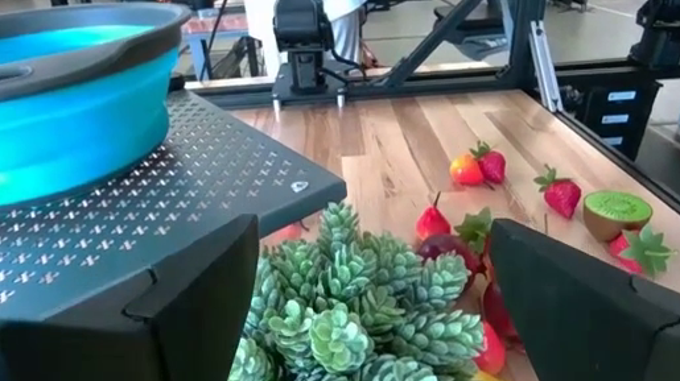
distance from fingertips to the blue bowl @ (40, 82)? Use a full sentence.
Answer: Right now, the blue bowl is 6 inches from the gripper tips.
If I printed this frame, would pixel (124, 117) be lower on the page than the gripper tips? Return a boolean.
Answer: False.
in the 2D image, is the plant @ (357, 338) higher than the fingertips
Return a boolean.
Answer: False.
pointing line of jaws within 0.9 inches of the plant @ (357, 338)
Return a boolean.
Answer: False
